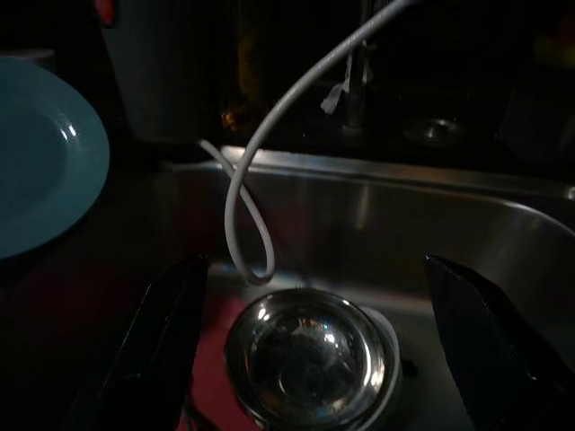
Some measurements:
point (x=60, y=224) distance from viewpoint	13.6in
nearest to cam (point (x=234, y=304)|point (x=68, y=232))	Point (x=68, y=232)
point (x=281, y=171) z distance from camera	17.9in
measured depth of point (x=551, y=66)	14.5in
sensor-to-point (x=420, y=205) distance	16.9in
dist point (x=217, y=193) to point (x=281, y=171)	3.7in
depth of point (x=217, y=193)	19.0in
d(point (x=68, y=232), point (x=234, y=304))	9.1in
